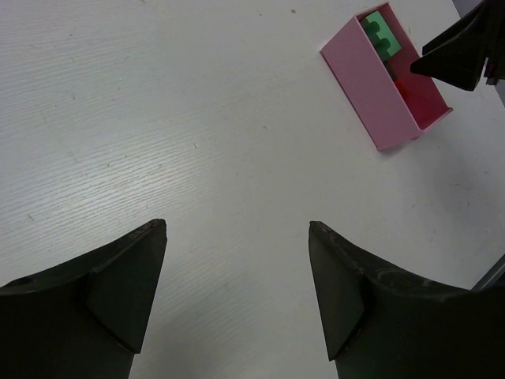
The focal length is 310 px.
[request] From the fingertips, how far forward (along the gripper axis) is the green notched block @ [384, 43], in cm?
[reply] approximately 32.4 cm
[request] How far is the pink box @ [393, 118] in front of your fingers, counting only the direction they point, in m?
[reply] approximately 0.244 m
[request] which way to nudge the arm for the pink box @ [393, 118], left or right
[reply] right
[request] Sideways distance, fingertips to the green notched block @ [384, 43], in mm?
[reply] right 183 mm
